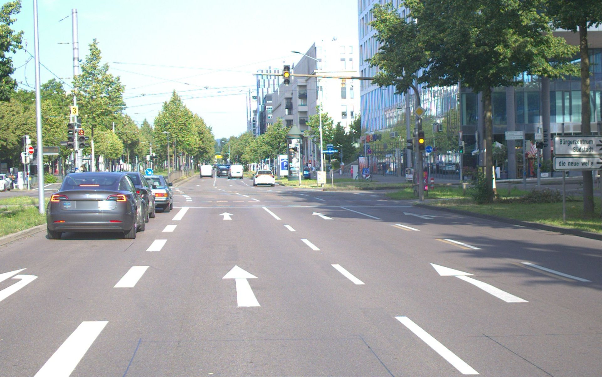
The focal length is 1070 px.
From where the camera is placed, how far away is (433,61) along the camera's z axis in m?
37.4

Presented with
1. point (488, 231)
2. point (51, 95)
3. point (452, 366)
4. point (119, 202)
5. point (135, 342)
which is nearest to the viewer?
point (452, 366)

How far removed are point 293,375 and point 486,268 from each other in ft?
31.3

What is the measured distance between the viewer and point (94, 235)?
72.3 feet

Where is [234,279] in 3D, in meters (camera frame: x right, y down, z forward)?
(-0.94, 1.37, 15.61)

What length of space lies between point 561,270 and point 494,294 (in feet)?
12.0

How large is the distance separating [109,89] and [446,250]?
29.8 metres

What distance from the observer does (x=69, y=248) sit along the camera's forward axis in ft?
72.2

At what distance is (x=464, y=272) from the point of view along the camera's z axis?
54.2ft

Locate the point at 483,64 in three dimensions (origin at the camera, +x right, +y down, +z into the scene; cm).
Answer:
(661, -425, 3849)

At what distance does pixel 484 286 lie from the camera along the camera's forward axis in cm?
1419

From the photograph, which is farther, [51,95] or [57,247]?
[51,95]

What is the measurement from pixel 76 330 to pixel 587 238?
50.1ft

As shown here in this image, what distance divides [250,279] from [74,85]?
3681 cm

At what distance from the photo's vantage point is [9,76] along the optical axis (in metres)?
24.8

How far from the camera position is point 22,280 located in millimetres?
15386

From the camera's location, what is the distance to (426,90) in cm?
3888

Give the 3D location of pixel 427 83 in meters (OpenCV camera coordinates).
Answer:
(4.57, -3.55, 38.13)

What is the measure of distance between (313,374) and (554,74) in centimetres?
3115

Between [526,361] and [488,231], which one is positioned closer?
[526,361]

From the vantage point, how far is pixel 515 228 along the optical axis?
29.2 meters

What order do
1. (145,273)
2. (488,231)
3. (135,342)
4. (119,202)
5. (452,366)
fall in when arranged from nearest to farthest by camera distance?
(452,366)
(135,342)
(145,273)
(119,202)
(488,231)

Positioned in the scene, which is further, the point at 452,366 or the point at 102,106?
the point at 102,106
